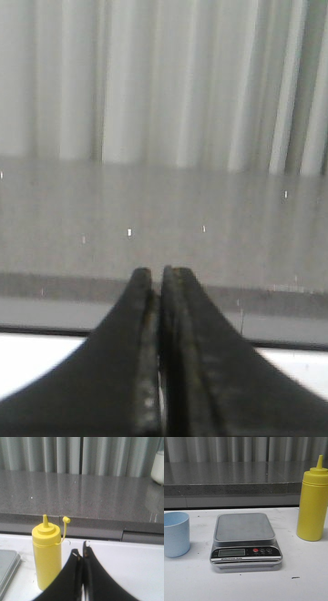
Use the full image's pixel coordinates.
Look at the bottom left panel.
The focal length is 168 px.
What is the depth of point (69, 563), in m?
0.09
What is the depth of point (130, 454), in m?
1.10
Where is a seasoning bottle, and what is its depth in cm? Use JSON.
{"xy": [47, 553], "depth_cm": 35.5}
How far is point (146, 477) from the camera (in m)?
1.11
